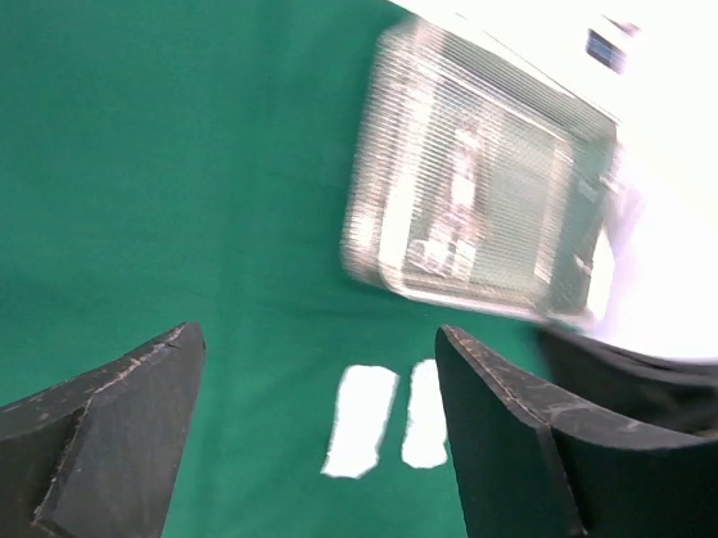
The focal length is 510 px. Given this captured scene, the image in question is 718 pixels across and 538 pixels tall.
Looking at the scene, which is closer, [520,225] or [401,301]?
[401,301]

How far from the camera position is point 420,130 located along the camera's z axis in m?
0.509

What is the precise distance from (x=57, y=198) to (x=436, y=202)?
35.0 cm

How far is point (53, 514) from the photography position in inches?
2.76

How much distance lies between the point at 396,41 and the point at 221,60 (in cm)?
15.5

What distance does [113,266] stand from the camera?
0.348m

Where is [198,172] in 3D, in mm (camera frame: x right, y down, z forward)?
(-122, -73, 378)

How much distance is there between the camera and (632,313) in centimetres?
73.2

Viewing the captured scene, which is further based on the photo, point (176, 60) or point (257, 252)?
point (257, 252)

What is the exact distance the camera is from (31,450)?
6.5 cm

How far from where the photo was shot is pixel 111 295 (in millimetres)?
349

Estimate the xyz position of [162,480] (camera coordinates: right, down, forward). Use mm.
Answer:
(-46, 50, 115)

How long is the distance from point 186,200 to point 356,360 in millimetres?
225

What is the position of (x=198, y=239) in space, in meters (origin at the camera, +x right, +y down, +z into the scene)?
(-0.124, -0.023, 0.384)

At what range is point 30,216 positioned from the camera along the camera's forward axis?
0.313 metres

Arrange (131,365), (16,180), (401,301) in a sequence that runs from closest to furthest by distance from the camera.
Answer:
(131,365) < (16,180) < (401,301)

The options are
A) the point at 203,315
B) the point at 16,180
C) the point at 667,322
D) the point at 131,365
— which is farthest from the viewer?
the point at 667,322

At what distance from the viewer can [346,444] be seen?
0.499 metres

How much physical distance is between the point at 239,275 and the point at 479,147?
0.314m

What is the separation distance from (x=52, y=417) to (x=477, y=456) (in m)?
0.081

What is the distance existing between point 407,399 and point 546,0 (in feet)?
1.649

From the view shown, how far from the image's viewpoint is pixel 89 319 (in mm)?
341

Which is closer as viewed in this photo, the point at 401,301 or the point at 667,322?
the point at 401,301
